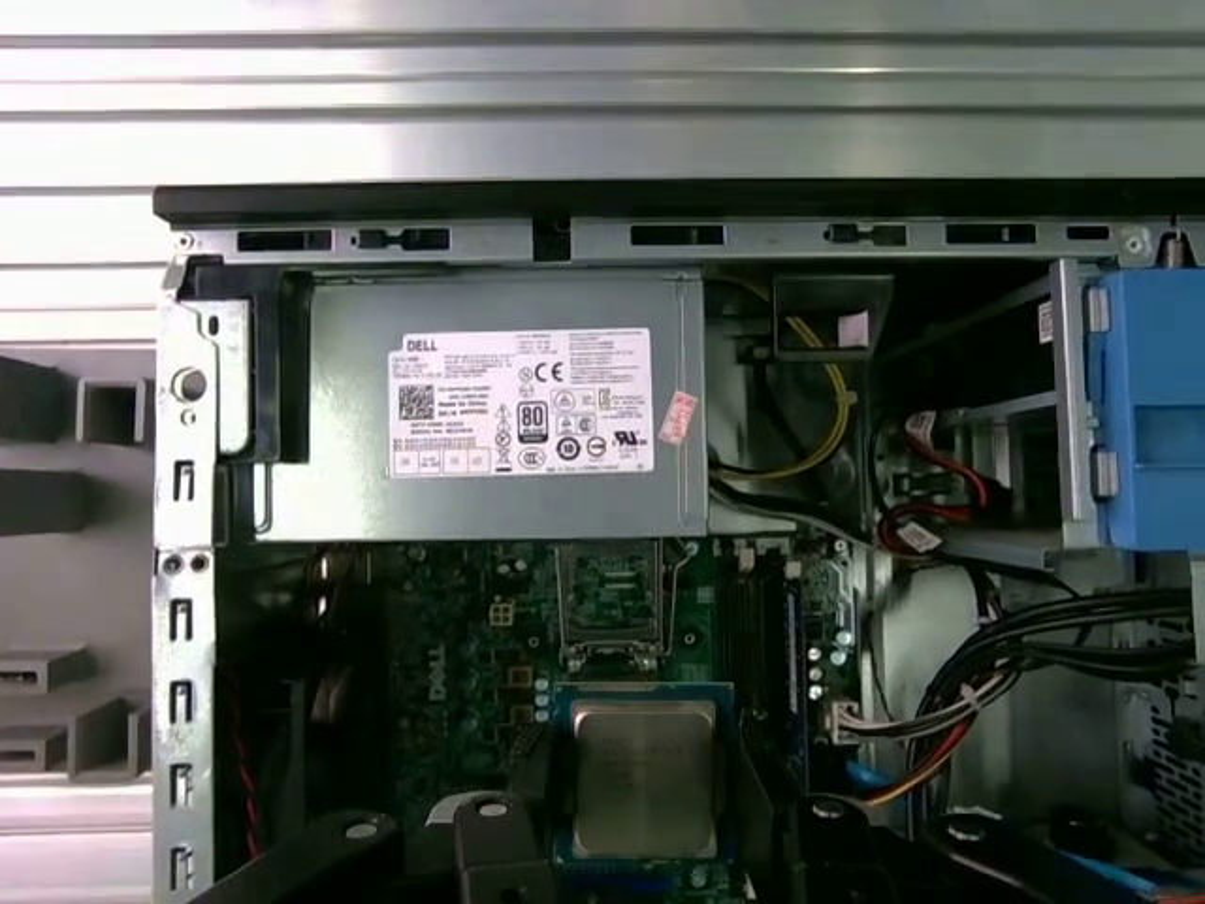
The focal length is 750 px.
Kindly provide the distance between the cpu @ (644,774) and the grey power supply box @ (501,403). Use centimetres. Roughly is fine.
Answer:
It's about 11 cm.
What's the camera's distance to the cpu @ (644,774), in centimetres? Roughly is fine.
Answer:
Estimated at 15 cm.
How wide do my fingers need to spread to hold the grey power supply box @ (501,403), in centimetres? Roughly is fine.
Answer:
Maybe 8 cm.
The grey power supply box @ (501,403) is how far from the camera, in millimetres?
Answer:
About 221 mm.
